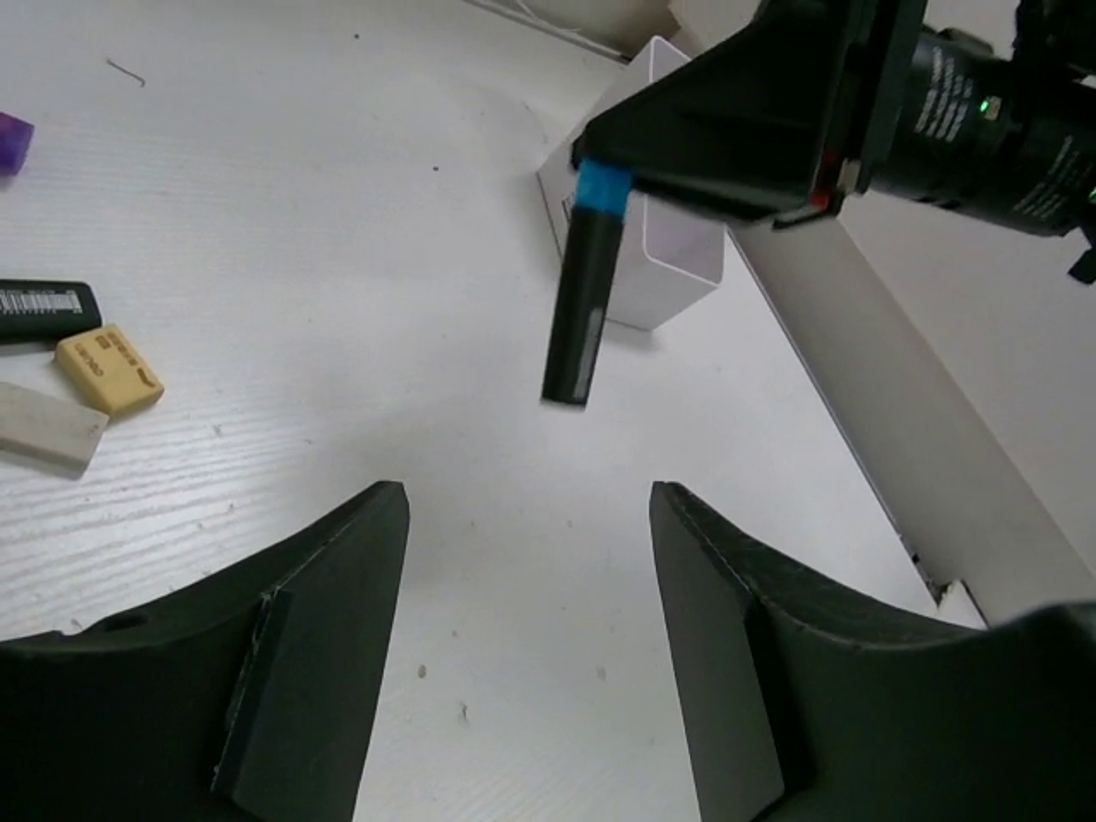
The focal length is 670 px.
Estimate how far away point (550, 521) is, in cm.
38.3
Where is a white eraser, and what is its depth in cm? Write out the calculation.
Pixel: (47, 428)
Endpoints: (36, 460), (55, 399)
Span in pixels = sqrt((55 - 36)^2 + (460 - 399)^2) = 64 px
Physical span ≈ 2.2 cm
Depth = focal length * physical span / span in pixels = 670 * 2.2 / 64 = 23.0 cm
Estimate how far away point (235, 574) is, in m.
0.092
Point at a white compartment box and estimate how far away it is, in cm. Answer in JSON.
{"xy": [672, 249], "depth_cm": 51.6}
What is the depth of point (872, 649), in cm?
4.5
